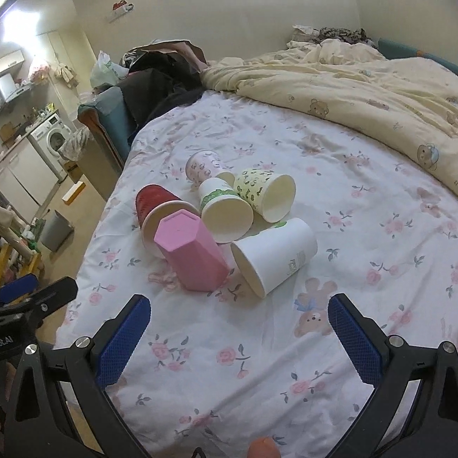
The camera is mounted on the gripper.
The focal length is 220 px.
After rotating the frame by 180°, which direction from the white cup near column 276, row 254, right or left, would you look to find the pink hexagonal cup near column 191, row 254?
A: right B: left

A

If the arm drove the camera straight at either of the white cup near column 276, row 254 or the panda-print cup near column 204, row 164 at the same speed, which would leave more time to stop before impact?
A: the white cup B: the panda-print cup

B

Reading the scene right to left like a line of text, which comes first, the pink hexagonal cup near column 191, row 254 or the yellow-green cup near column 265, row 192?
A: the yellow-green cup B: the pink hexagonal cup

A

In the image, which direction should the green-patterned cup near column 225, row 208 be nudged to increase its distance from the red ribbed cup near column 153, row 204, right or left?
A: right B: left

A

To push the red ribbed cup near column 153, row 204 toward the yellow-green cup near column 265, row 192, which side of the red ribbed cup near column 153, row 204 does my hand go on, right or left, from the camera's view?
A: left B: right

A

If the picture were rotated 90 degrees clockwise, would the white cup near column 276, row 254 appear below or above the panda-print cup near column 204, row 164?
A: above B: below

B

